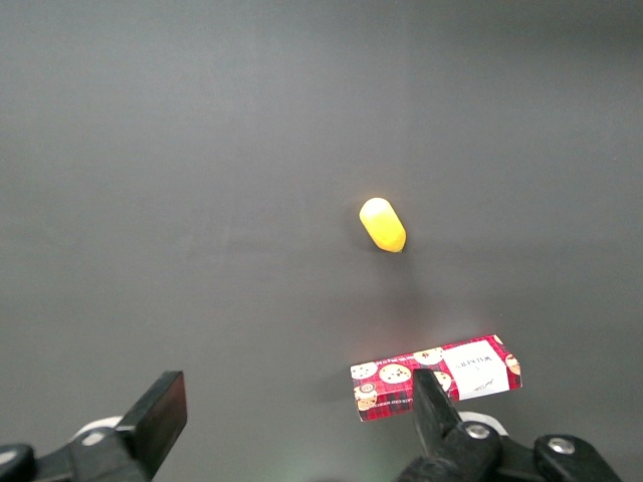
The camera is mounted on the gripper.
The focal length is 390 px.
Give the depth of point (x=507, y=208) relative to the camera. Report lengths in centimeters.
58.1 centimeters
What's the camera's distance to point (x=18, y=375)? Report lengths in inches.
25.0 inches
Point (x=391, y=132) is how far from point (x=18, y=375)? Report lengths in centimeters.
70.9 centimeters
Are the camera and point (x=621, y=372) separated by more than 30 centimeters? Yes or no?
Yes
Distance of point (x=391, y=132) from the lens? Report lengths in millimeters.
554 millimeters
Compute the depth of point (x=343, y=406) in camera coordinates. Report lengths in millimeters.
651 millimeters
